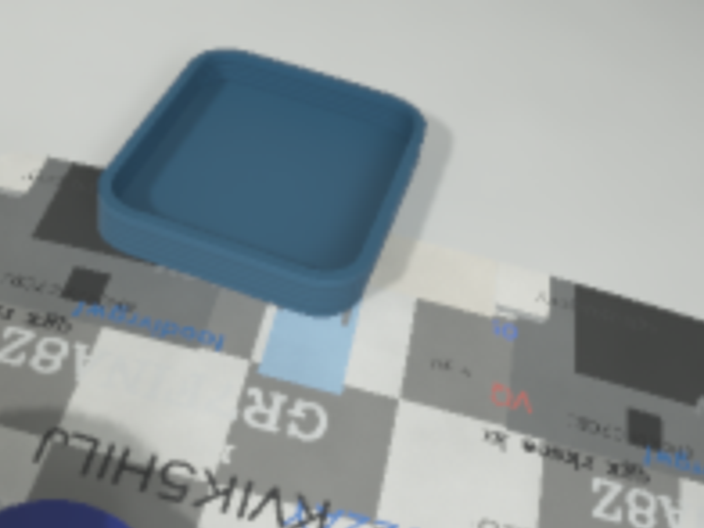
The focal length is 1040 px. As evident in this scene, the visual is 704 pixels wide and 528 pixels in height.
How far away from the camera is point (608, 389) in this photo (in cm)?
35.8

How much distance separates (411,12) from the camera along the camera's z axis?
522mm

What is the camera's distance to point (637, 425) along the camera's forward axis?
0.35 m

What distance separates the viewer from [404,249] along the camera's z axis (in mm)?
389
